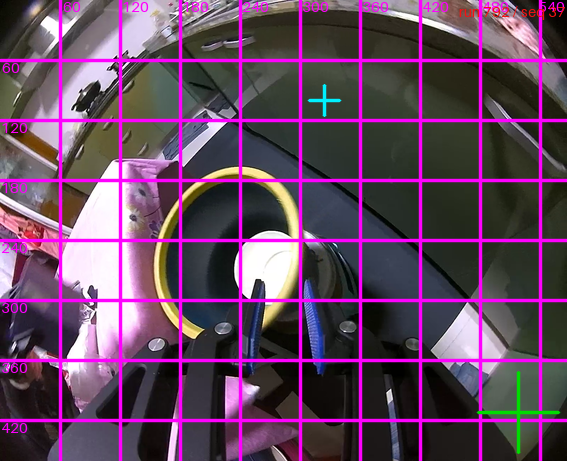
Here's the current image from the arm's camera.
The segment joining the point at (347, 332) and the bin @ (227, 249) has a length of 34.4 centimeters.
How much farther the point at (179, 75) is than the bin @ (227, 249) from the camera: 76.6 centimeters.
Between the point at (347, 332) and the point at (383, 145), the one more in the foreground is the point at (347, 332).
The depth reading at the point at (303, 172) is 104.3 centimeters.
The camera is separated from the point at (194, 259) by 35.4 centimeters.
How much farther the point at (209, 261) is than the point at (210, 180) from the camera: 7.1 centimeters.
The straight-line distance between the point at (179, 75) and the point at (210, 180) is 152.1 centimeters.
